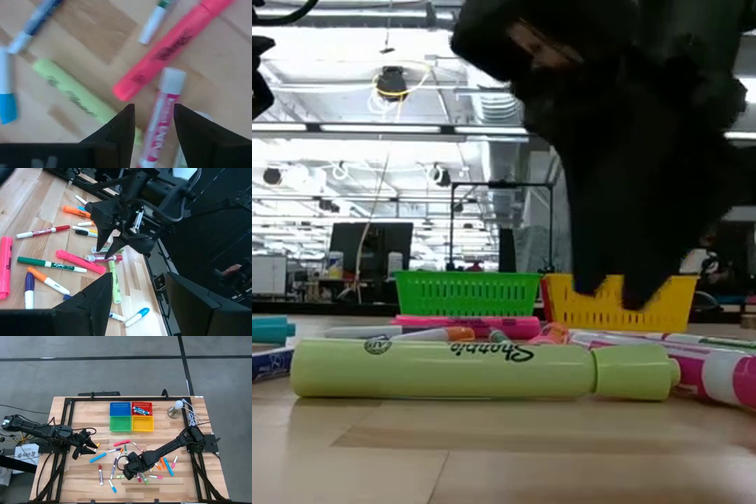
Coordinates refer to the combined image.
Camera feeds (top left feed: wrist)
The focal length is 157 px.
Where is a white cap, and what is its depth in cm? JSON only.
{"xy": [172, 81], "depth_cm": 11.9}
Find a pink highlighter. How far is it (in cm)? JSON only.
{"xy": [172, 42], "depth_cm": 11.4}
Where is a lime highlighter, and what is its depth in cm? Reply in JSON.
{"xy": [74, 96], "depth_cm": 14.0}
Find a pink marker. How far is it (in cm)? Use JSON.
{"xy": [159, 127], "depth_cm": 12.9}
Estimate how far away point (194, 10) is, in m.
0.108
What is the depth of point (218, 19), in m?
0.118
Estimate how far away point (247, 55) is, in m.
0.118
